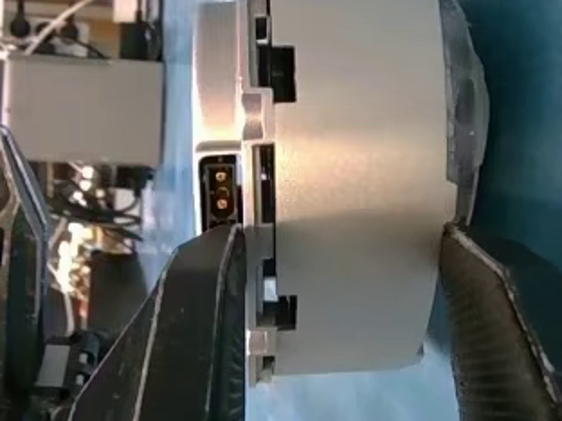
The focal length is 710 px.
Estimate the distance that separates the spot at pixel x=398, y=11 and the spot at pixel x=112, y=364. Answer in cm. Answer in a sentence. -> The spot at pixel x=398, y=11 and the spot at pixel x=112, y=364 sit about 6.0 cm from each other.
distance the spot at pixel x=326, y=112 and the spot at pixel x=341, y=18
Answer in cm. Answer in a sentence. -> A straight line from the spot at pixel x=326, y=112 to the spot at pixel x=341, y=18 would be 1.3 cm long.
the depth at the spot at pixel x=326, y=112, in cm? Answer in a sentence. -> The scene depth at the spot at pixel x=326, y=112 is 9.4 cm.
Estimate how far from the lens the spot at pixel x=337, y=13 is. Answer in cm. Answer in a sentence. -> The distance from the camera to the spot at pixel x=337, y=13 comes out to 9.6 cm.
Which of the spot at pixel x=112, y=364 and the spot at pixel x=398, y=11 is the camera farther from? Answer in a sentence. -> Between the spot at pixel x=398, y=11 and the spot at pixel x=112, y=364, the one that lies farther from the camera is the spot at pixel x=398, y=11.
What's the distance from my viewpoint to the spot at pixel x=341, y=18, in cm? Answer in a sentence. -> The estimated depth of the spot at pixel x=341, y=18 from the camera is 9.6 cm.
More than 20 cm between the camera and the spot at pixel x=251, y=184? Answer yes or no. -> no
